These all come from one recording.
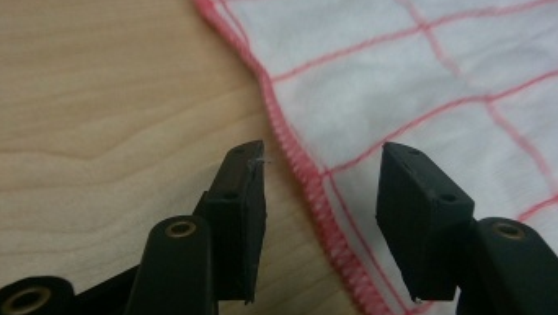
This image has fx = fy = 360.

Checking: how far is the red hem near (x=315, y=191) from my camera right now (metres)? Maybe 0.116m.
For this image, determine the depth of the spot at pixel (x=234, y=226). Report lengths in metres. 0.072m or so.
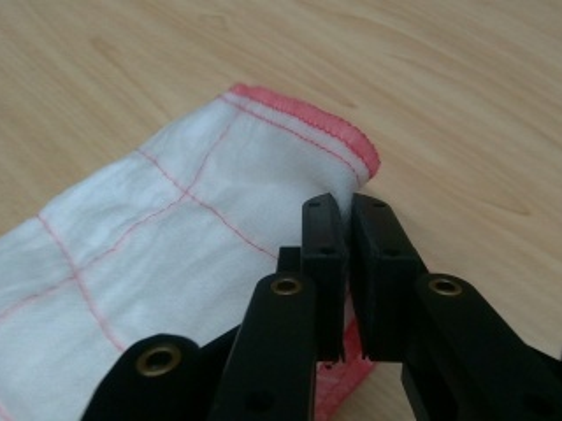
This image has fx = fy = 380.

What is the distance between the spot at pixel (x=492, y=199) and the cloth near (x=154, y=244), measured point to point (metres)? They're about 0.150m apart.
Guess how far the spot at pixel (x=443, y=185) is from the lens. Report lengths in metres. Maybe 0.176m.
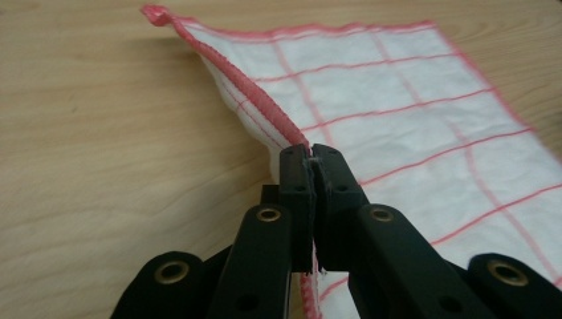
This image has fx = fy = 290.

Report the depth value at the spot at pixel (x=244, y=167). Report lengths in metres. Maybe 0.159m.
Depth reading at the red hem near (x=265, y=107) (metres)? The depth is 0.150m.
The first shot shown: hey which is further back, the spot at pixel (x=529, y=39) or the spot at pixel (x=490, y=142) the spot at pixel (x=529, y=39)
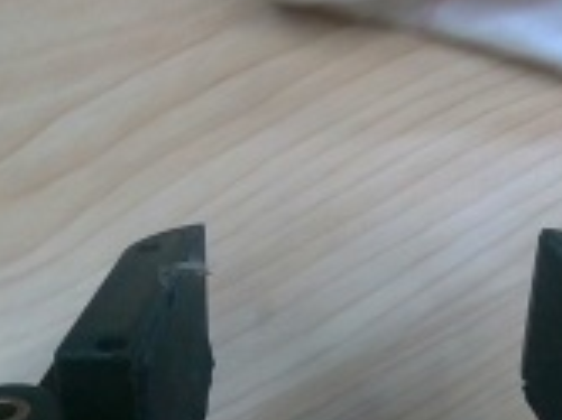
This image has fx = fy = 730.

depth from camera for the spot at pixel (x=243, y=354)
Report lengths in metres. 0.132m from the camera.
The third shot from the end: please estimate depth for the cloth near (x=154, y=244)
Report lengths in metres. It's roughly 0.146m from the lens.
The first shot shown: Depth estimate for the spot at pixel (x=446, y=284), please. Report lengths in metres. Somewhere near 0.073m.
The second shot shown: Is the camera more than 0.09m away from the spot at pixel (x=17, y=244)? yes
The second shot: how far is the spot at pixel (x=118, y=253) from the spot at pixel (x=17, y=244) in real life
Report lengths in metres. About 0.041m, straight-line.
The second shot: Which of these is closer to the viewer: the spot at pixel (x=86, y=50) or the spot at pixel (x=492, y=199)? The spot at pixel (x=492, y=199), I think.
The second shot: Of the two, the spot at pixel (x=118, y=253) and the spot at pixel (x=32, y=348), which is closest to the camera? The spot at pixel (x=32, y=348) is in front.
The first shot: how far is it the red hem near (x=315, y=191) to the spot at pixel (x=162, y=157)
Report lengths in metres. About 0.052m.
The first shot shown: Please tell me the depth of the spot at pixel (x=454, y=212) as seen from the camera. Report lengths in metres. Depth: 0.069m.
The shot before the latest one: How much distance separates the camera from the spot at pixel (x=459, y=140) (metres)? Looks like 0.208m.
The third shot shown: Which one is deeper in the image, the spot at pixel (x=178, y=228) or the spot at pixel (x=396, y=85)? I think the spot at pixel (x=396, y=85).
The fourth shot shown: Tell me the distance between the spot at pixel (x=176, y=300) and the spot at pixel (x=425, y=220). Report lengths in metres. 0.075m or so.
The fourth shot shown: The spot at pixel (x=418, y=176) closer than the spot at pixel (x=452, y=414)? no
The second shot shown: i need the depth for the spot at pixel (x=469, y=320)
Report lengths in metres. 0.061m from the camera.
